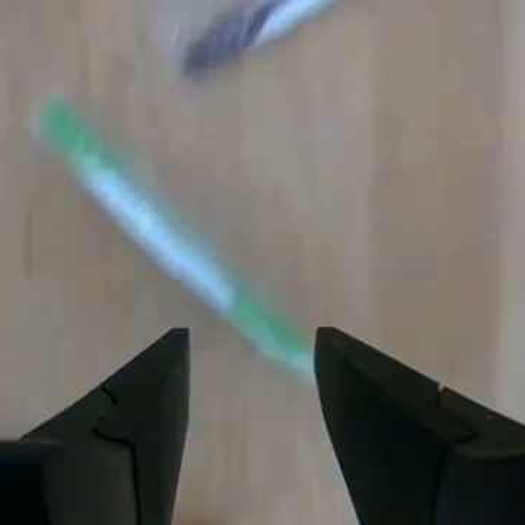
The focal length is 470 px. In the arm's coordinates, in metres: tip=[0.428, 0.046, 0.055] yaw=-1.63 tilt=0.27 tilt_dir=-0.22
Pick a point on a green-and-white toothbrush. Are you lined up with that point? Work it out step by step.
Green-and-white toothbrush: pixel (174, 250)
Spot straight below the gripper: (233, 312)
Offset right in the image ~ -0.018 m
Offset up in the image ~ 0.019 m
Image right, in the arm's axes = (cos(yaw), sin(yaw)) = (cos(-1.63), sin(-1.63)) = (-0.059, -0.998)
Image up, in the arm's axes = (-sin(yaw), cos(yaw)) = (0.998, -0.059)
Move = offset right * image right + offset up * image up = -0.018 * (-0.059, -0.998) + 0.019 * (0.998, -0.059) = (0.020, 0.017) m
Goal = tip + move = (0.428, 0.046) + (0.020, 0.017) = (0.448, 0.063) m
Length of the move = sqrt(0.020**2 + 0.017**2) = 0.026 m
Lined up (within 0.02 m)? 0.026 >= 0.02, so no
